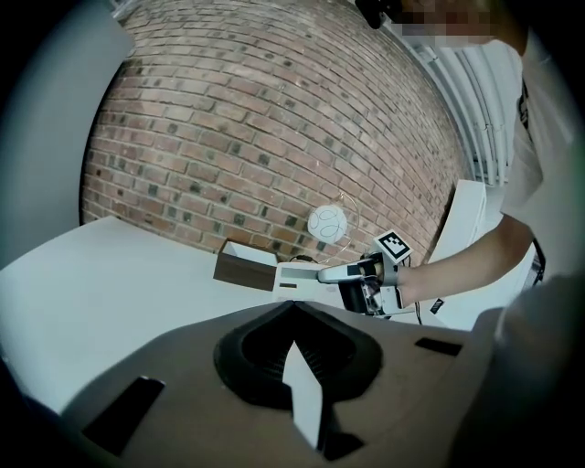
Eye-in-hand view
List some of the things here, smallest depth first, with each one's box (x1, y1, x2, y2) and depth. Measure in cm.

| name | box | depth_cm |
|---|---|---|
| brown box | [213, 239, 278, 291] | 38.8 |
| round white device | [308, 205, 347, 244] | 40.9 |

